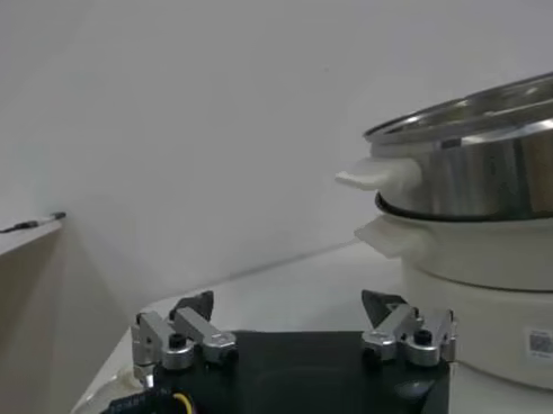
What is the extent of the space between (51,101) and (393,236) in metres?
0.631

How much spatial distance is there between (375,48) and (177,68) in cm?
34.5

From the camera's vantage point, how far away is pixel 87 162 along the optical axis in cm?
66.8

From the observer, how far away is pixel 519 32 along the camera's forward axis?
2.120ft

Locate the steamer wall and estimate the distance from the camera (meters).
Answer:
(514, 168), 0.236 meters

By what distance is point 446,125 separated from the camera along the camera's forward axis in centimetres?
25.9

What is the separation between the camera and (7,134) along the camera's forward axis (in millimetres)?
651

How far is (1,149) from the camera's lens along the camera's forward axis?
65.6 centimetres

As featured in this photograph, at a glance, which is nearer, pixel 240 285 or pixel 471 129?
pixel 471 129

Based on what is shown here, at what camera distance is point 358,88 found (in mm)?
657

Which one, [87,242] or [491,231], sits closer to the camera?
[491,231]

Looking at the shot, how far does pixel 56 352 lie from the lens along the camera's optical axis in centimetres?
74.8

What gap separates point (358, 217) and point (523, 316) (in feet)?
1.478

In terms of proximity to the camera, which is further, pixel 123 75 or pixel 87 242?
pixel 87 242

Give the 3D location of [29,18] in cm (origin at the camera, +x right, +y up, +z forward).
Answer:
(-41.6, 31.7, 61.1)

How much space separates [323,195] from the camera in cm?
69.8

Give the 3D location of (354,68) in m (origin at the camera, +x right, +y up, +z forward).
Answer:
(0.135, 0.242, 0.649)

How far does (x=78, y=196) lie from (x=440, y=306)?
63.5 centimetres
